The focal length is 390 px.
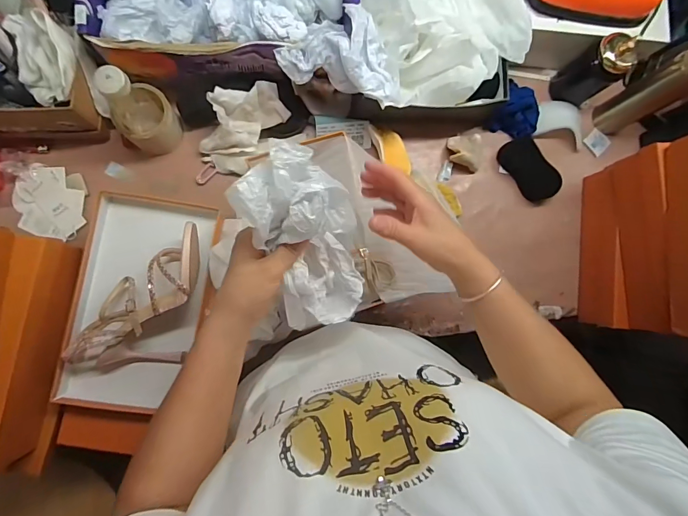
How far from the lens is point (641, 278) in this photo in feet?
2.03

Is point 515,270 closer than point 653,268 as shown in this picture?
No

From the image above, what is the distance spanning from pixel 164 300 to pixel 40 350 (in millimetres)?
174

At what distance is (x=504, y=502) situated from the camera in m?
0.23

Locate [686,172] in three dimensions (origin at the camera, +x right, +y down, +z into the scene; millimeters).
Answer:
(477, -119, 544)

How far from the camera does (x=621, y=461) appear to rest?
0.844 feet

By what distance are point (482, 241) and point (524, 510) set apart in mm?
575

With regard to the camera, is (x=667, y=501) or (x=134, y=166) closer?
(x=667, y=501)

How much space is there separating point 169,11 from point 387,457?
668 millimetres

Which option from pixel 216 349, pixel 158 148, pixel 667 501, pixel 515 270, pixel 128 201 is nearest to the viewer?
pixel 667 501

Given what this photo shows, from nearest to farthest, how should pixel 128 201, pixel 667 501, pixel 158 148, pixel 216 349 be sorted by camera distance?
1. pixel 667 501
2. pixel 216 349
3. pixel 128 201
4. pixel 158 148

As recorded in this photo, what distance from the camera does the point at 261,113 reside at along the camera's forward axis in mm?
658

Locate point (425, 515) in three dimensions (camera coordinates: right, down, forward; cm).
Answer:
(4.8, 15.0, 23.2)

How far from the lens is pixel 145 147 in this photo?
2.161ft

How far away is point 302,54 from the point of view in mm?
561

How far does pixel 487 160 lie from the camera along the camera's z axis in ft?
2.43

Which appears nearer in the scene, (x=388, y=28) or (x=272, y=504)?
(x=272, y=504)

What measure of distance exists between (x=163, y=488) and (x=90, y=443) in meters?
0.31

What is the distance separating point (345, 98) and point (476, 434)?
0.60 m

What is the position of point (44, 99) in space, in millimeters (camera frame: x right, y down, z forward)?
(-463, -246, 596)

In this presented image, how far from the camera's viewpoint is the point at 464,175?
73.9 centimetres

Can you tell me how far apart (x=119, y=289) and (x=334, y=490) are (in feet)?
1.45

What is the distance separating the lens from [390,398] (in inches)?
12.47
